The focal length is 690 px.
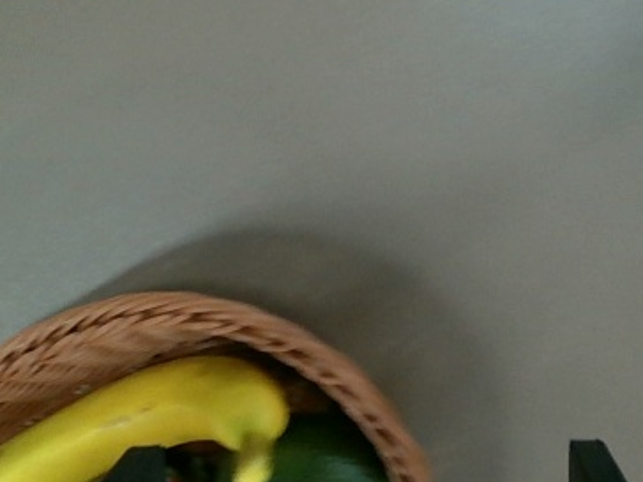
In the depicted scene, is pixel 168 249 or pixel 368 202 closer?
pixel 368 202

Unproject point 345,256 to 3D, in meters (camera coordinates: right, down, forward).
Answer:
(0.014, 0.008, 0.370)

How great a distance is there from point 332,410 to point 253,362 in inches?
1.87

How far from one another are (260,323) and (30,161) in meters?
0.168

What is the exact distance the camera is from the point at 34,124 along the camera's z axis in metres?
0.386

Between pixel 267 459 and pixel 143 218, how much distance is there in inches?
5.88

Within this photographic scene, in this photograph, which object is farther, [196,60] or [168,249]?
[168,249]

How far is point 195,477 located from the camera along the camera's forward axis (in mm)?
359

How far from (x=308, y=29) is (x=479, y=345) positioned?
0.190m

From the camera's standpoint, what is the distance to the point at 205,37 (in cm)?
35.9

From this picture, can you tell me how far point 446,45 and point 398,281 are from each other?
12.7 cm

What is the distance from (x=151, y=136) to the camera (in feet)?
1.232

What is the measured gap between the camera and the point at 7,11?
1.231 ft

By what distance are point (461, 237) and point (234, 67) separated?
0.486 feet

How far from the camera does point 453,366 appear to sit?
0.371 meters

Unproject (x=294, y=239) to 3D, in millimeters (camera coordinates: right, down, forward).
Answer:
(-13, -1, 373)

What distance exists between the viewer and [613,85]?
32.6 centimetres

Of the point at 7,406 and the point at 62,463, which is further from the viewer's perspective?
the point at 7,406

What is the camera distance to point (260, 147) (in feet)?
1.201

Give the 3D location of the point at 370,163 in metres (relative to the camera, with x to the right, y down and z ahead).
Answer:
(0.026, -0.041, 0.357)

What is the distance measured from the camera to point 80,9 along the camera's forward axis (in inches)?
14.50
